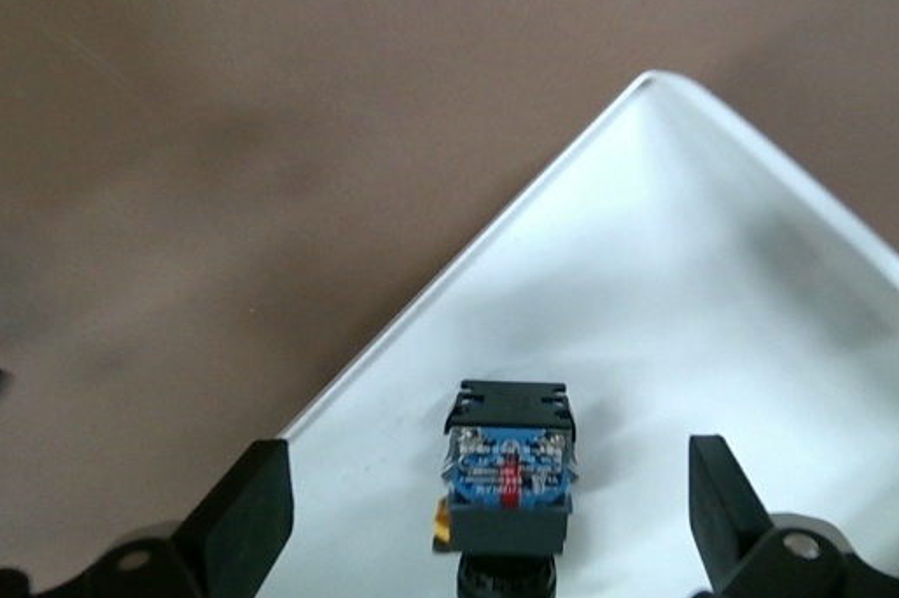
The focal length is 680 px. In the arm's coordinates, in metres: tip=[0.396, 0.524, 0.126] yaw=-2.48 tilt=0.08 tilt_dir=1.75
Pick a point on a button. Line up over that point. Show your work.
Button: at (508, 479)
Going straight down, the gripper lands at: (498, 395)
Error right in the picture: about 0.004 m
Error up in the picture: about -0.018 m
Picture right, in the arm's axes = (cos(yaw), sin(yaw)) = (cos(-2.48), sin(-2.48)) = (-0.789, -0.614)
Picture up, in the arm's axes = (-sin(yaw), cos(yaw)) = (0.614, -0.789)
Move = error right * picture right + error up * picture up = 0.004 * (-0.789, -0.614) + (-0.018) * (0.614, -0.789) = (-0.014, 0.012) m
Goal = tip + move = (0.396, 0.524) + (-0.014, 0.012) = (0.382, 0.536) m
Distance to move = sqrt((-0.014)^2 + 0.012^2) = 0.018 m
Lined up before the move (within 0.02 m)? 0.018 < 0.02, so yes
